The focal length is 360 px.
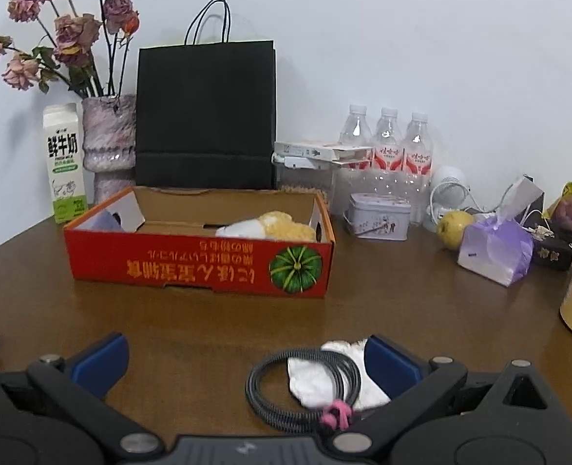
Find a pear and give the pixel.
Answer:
(454, 229)

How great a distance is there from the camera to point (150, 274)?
15.83 inches

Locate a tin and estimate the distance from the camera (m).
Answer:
(378,217), 0.604 m

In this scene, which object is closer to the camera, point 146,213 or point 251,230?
point 251,230

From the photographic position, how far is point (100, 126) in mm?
587

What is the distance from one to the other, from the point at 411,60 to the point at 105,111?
59.4cm

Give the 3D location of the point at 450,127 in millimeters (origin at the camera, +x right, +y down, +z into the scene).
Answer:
(344, -217, 674)

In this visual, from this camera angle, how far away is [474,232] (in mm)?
496

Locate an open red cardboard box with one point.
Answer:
[198, 265]

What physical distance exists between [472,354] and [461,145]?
50.5 centimetres

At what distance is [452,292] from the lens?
44.5cm

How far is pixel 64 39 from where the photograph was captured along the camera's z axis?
1.490 ft

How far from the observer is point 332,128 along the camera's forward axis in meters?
0.694

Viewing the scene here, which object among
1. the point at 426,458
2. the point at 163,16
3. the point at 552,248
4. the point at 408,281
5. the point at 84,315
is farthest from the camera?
the point at 163,16

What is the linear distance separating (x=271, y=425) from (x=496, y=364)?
235 mm

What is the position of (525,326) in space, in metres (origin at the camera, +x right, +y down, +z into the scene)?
(0.301, 0.110, 0.367)

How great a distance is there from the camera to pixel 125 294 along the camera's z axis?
15.33 inches

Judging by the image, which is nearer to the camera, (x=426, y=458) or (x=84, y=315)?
(x=426, y=458)

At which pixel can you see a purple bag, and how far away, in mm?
[493, 253], 478 mm

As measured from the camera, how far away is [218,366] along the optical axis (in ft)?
0.961

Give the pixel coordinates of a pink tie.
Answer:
(338, 413)

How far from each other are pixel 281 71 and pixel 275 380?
0.580 meters

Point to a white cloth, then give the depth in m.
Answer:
[312, 382], 0.266 m
